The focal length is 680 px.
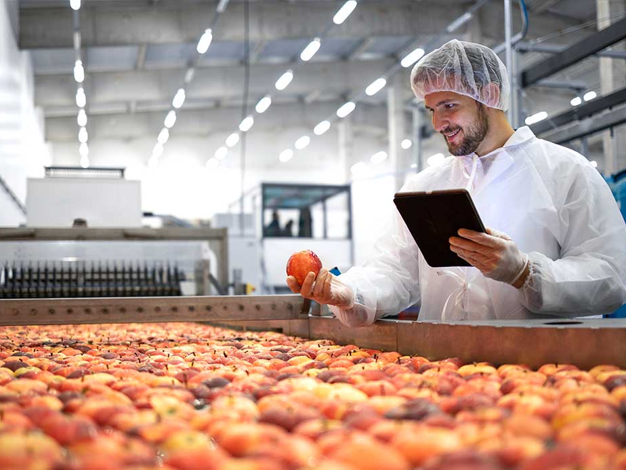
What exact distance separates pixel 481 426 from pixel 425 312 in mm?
1735

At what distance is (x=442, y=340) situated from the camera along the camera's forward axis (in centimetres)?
199

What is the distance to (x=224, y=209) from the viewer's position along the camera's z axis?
23.4m

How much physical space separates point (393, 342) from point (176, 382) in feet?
2.91

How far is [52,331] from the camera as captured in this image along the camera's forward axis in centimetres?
402

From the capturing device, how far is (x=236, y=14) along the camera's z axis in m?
12.8

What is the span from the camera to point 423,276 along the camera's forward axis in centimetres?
281

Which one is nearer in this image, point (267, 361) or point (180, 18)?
point (267, 361)

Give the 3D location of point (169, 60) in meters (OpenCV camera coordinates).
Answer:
(-3.19, -3.85, 15.07)

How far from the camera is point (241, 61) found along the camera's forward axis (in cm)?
1585

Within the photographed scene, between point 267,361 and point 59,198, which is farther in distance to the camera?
point 59,198

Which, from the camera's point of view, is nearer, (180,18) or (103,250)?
(103,250)

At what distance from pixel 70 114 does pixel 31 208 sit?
14395mm

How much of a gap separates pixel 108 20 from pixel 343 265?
6.48 m

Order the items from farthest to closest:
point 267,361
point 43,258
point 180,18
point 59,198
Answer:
point 180,18 > point 59,198 > point 43,258 > point 267,361

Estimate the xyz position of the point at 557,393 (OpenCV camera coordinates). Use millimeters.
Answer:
(474, 308, 1328)

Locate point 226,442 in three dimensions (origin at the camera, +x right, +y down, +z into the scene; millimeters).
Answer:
(-129, 309, 1015)

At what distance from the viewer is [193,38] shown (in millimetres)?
12694

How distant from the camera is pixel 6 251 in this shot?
5325 mm

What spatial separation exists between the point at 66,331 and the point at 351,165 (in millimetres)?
17413

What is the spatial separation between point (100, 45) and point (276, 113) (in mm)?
9292

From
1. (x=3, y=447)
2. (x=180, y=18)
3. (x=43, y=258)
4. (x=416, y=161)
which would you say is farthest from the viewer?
(x=180, y=18)

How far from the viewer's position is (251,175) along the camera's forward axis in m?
23.3
